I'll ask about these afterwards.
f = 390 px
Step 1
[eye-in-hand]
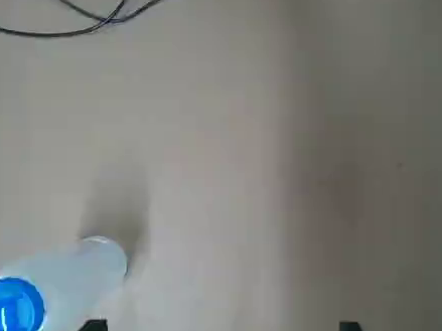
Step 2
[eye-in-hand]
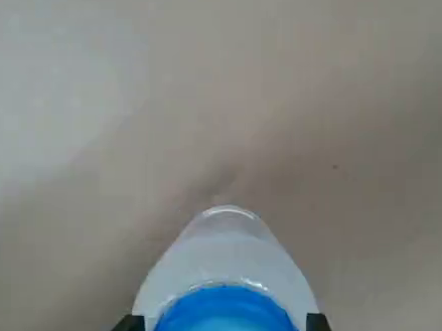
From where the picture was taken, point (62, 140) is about 41.1 centimetres away.
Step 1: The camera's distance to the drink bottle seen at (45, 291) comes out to 37.9 centimetres.
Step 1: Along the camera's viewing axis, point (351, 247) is 58.4 centimetres out.
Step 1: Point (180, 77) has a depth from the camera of 61.5 centimetres.
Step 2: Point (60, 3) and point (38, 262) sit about 26.5 centimetres from each other.
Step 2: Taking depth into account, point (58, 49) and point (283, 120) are 23.5 centimetres apart.
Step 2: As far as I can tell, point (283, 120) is 42.6 centimetres from the camera.
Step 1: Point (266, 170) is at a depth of 59.9 centimetres.
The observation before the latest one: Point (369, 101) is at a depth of 60.0 centimetres.
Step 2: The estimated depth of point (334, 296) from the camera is 45.9 centimetres.
